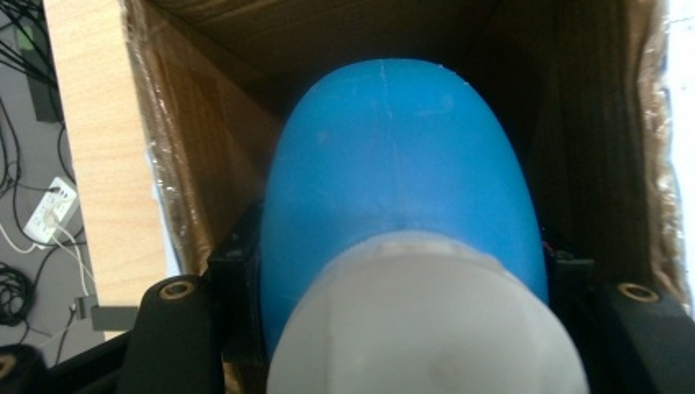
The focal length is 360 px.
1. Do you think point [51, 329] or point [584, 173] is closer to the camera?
Point [584, 173].
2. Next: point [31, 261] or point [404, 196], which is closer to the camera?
Point [404, 196].
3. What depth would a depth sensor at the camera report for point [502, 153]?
8.1 centimetres.
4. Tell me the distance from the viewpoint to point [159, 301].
6.9 centimetres.
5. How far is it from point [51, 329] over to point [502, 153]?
149.6 centimetres.
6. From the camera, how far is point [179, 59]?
8.6 centimetres.
